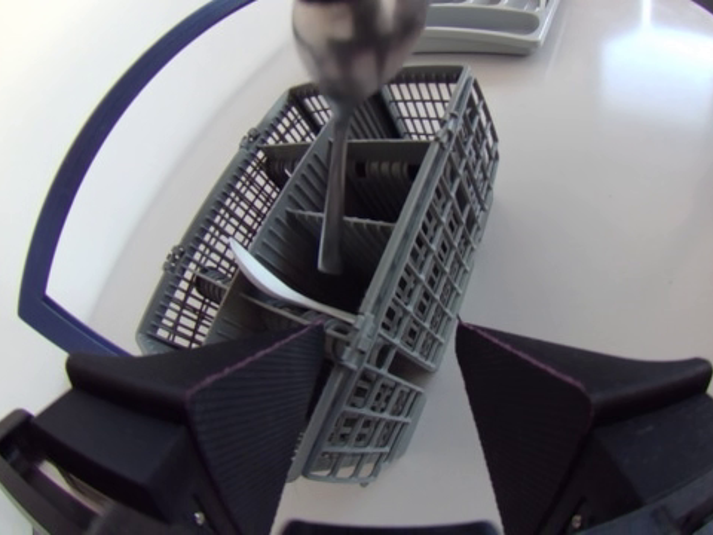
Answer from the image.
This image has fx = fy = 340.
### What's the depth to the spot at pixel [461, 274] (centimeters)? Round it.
It's about 20 cm away.

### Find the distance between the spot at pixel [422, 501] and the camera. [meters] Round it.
About 0.17 m.

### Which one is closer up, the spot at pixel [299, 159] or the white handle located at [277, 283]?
The white handle located at [277, 283] is closer.

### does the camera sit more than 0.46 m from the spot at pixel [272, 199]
no

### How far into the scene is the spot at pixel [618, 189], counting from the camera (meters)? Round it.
Depth: 0.20 m.

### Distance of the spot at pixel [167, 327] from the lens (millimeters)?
It's about 199 mm away.

